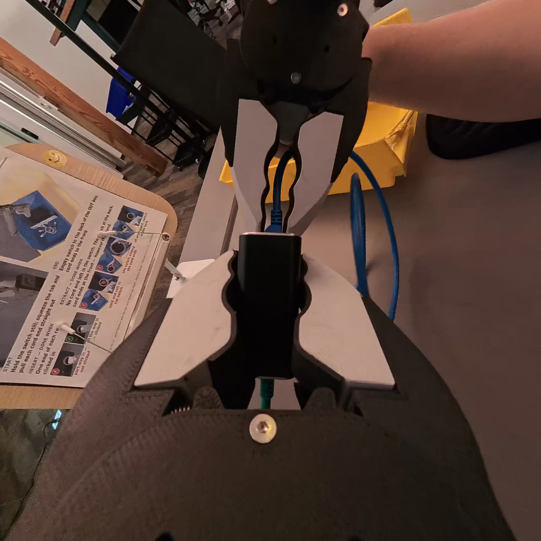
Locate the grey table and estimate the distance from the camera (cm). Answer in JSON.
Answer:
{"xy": [468, 293], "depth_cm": 24.5}

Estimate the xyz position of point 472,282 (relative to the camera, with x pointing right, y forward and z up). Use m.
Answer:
(0.219, 0.246, -0.013)

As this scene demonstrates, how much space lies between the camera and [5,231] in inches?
11.39

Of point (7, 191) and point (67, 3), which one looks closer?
point (7, 191)

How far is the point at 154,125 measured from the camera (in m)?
2.226

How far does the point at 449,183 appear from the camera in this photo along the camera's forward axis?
0.960 ft

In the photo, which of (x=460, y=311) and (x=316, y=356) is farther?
(x=460, y=311)

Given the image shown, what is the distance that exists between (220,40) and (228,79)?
15.082 feet

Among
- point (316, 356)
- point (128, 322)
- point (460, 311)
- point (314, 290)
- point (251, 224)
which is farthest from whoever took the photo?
point (128, 322)

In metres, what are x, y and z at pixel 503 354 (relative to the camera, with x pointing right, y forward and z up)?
(0.221, 0.215, -0.079)

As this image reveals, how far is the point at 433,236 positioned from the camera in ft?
0.928

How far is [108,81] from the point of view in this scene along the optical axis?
3.859 meters

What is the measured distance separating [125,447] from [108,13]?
3382mm

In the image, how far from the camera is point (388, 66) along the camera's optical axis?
20.7 cm

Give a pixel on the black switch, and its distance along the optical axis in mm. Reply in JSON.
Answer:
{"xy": [269, 304], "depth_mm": 99}

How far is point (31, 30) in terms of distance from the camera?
3.262 m

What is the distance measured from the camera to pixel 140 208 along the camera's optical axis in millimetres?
382

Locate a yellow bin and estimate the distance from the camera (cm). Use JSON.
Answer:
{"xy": [377, 164], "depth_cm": 29.1}

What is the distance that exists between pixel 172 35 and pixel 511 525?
1371mm

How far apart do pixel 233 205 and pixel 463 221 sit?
0.434 m
